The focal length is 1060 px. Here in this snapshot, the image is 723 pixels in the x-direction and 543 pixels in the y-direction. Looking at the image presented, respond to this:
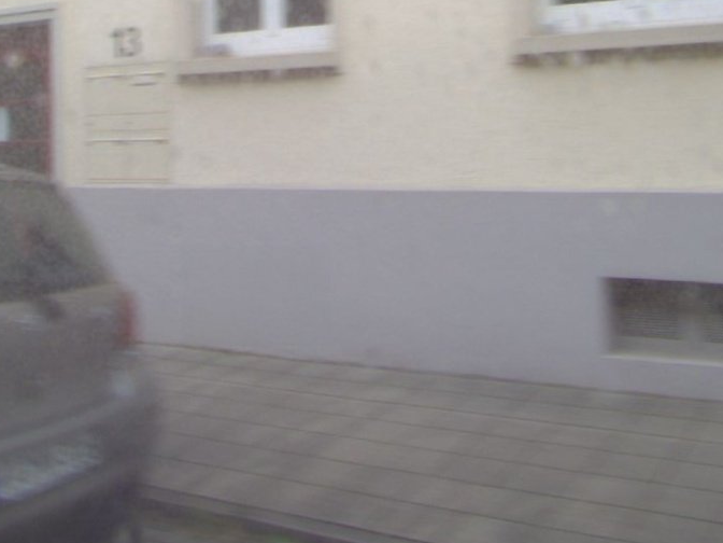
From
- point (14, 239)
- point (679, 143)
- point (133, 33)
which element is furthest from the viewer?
point (133, 33)

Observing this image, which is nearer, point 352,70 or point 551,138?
point 551,138

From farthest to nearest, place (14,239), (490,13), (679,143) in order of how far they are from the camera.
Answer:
(490,13), (679,143), (14,239)

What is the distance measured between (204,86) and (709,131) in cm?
321

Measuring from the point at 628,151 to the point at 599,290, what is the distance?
0.73 meters

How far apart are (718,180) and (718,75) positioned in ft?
1.67

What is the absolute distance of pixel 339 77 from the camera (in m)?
6.46

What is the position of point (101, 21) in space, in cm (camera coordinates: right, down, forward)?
(-186, -172, 733)

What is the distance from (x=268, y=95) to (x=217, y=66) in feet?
1.31

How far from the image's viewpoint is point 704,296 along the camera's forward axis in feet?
18.9

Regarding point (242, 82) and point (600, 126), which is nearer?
point (600, 126)

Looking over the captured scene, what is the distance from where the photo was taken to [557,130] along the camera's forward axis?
5.89m

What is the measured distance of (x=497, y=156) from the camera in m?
6.05

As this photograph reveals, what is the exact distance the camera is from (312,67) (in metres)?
6.47

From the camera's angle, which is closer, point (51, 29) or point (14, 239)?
point (14, 239)

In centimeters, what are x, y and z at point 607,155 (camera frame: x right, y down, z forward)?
(132, -61, 577)

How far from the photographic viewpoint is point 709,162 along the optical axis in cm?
553

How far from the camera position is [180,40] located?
6999 mm

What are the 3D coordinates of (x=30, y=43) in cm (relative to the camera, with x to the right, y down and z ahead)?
(-261, -172, 806)

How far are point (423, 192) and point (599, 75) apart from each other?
1.19 meters

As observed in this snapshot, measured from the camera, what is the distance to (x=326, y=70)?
648cm

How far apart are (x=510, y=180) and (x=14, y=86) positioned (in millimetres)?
5582

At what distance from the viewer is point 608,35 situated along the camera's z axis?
5.89m
